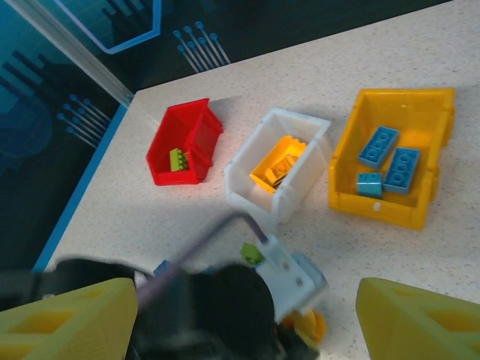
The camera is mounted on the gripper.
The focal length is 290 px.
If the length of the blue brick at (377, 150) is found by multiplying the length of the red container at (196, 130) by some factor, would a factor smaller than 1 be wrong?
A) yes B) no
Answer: B) no
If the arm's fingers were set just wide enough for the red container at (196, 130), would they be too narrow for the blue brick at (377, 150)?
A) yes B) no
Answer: B) no
